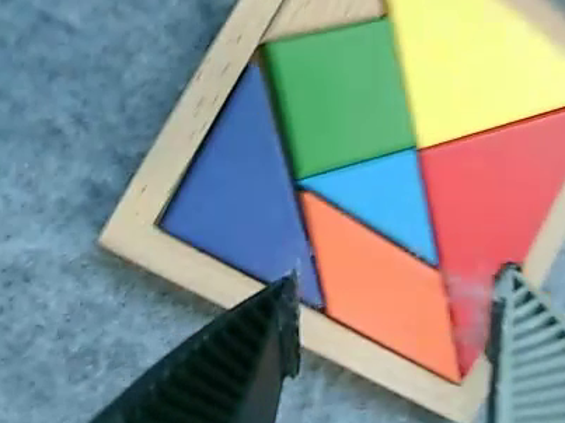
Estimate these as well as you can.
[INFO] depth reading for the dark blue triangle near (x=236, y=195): 16.0 centimeters
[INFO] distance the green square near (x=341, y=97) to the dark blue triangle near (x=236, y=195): 3.8 centimeters
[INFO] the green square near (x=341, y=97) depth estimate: 16.5 centimeters
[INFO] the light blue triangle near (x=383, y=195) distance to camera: 17.1 centimeters
